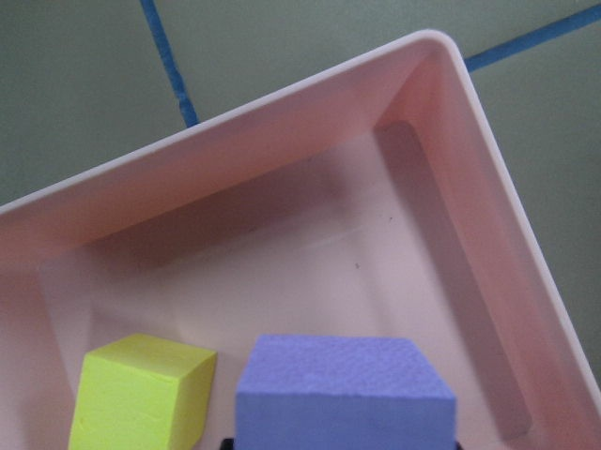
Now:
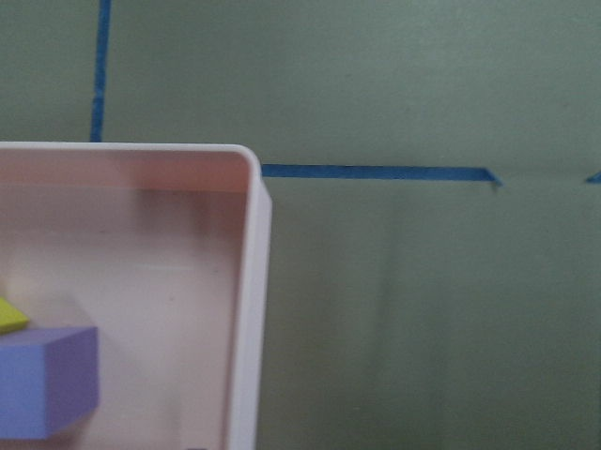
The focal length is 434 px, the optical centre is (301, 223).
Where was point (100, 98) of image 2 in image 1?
[185, 101]
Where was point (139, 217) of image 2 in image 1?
[284, 199]
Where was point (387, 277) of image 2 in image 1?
[579, 141]
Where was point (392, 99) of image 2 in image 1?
out of view
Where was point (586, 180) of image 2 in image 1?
out of view
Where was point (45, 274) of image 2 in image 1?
[211, 300]
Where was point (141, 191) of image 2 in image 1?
[273, 172]
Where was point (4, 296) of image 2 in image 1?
[178, 342]
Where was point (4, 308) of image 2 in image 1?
[188, 352]
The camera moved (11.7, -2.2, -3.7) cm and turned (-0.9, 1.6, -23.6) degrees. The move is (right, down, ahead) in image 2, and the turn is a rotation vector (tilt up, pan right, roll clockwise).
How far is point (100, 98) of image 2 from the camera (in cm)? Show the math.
Match in image 1: (185, 101)
Lens distortion: small
Corrected for the turn = (185, 101) rotated by (0.9, -1.6, 23.6) degrees = (232, 54)
Parallax in x = 232 - 100 = 132 px
Pixels from centre = 232 - 301 = -69 px
Depth = (focal length * move right - pixels from centre * move ahead) / parallax = (434 * 11.7 - (-69) * (-3.7)) / 132 = (5077.8 - 255.3) / 132 = 4822.5 / 132 = 36.5 cm
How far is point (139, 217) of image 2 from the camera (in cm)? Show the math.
Match in image 1: (284, 199)
Lens distortion: small
Corrected for the turn = (284, 199) rotated by (0.9, -1.6, 23.6) degrees = (285, 185)
Parallax in x = 285 - 139 = 146 px
Pixels from centre = 285 - 301 = -16 px
Depth = (focal length * move right - pixels from centre * move ahead) / parallax = (434 * 11.7 - (-16) * (-3.7)) / 146 = (5077.8 - 59.2) / 146 = 5018.6 / 146 = 34.4 cm
